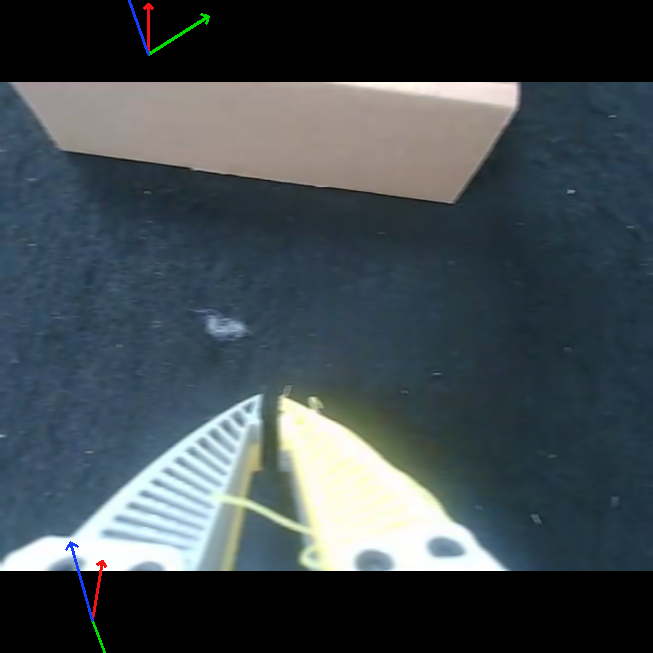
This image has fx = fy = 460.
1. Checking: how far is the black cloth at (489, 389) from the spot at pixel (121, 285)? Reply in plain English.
Straight line: 0.146 m.
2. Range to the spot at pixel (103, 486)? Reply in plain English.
About 0.156 m.
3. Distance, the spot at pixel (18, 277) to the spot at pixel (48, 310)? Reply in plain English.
0.019 m or so.
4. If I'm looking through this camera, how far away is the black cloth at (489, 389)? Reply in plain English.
About 0.175 m.
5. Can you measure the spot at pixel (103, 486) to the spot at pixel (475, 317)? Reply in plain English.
The distance is about 0.148 m.
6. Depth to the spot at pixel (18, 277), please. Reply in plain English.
Roughly 0.180 m from the viewpoint.
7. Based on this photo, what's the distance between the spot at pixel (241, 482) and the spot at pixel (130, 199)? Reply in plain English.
~0.137 m
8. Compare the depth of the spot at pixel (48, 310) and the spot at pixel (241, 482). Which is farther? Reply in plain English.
It would be the spot at pixel (48, 310).
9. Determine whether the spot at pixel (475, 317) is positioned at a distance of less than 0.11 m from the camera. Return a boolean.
false
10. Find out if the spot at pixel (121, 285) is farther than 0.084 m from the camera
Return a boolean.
true
